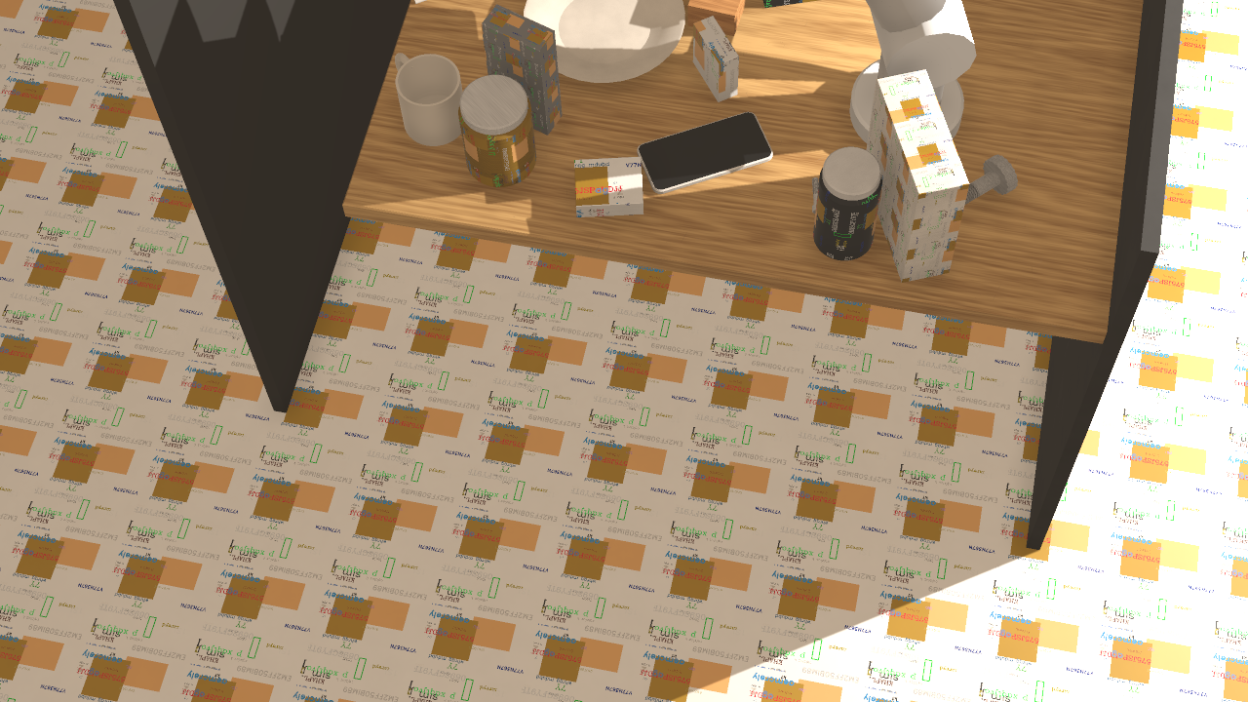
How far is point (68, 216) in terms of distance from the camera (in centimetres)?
319.9

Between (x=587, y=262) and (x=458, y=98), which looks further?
(x=587, y=262)

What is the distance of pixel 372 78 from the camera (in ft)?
10.406

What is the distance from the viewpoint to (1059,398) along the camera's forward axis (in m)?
2.773

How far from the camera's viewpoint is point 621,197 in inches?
95.30

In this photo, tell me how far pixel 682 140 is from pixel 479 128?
274 millimetres

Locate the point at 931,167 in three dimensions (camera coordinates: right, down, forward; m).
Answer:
(0.347, -0.207, 2.231)

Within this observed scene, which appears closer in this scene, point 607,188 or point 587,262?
point 607,188

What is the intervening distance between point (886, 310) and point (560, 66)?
79.5 cm

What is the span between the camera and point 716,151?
8.109 feet

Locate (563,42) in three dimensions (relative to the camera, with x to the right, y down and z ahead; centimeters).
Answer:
(-7.9, -40.0, 256.6)

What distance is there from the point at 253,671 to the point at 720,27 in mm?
1130

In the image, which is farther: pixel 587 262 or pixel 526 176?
pixel 587 262

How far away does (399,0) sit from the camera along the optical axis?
3.248 m

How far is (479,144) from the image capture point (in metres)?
2.383

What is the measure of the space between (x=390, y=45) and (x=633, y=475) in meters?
0.844

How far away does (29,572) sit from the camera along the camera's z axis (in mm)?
2898
